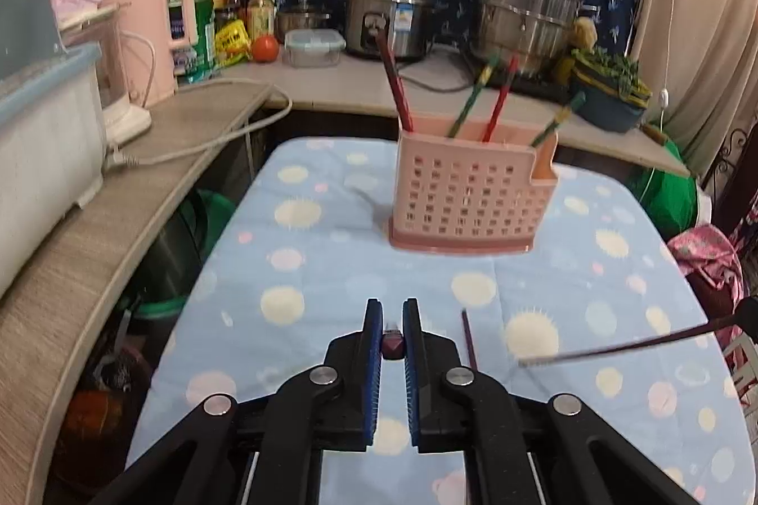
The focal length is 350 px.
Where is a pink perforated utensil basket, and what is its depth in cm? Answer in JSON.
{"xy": [464, 194], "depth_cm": 35.7}
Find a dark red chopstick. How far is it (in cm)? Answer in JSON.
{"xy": [511, 75], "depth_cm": 34.5}
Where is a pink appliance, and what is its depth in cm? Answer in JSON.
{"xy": [142, 17], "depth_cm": 41.3}
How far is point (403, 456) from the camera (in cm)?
22.8
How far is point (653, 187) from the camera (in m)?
0.842
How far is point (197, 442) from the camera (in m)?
0.049
